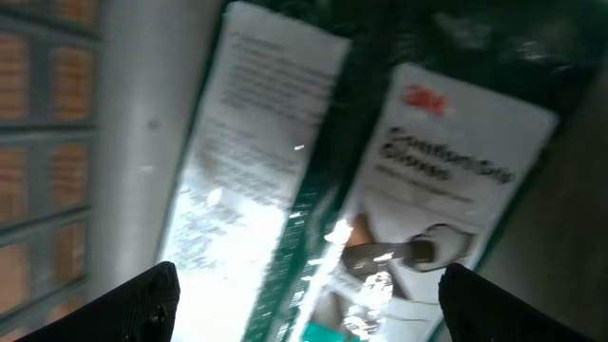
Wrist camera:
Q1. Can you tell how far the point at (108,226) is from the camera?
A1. 15.0 cm

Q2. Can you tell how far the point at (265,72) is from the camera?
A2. 12.6 cm

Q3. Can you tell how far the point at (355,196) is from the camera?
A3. 12.6 cm

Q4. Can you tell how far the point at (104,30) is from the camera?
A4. 12.7 cm

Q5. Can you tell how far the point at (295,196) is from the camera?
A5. 13.1 cm

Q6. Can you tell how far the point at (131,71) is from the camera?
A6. 13.4 cm

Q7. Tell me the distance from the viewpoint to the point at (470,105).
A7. 11.3 cm

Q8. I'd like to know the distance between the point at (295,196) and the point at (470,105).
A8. 7.6 cm

